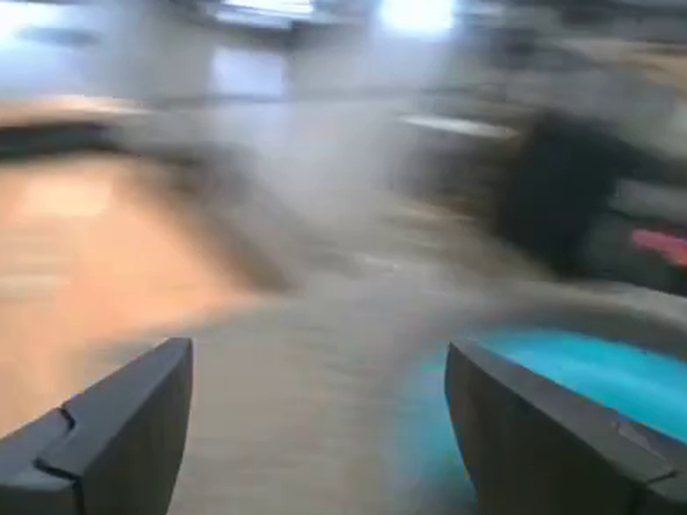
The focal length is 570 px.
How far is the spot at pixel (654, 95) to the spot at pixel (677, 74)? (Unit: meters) 0.160 m
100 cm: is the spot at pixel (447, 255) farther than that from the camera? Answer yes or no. yes
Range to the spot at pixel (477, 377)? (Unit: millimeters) 96 mm
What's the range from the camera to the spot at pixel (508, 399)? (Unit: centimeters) 8.6 cm
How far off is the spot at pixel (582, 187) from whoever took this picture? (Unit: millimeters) 2289 mm
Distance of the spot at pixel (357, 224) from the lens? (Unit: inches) 96.0 in
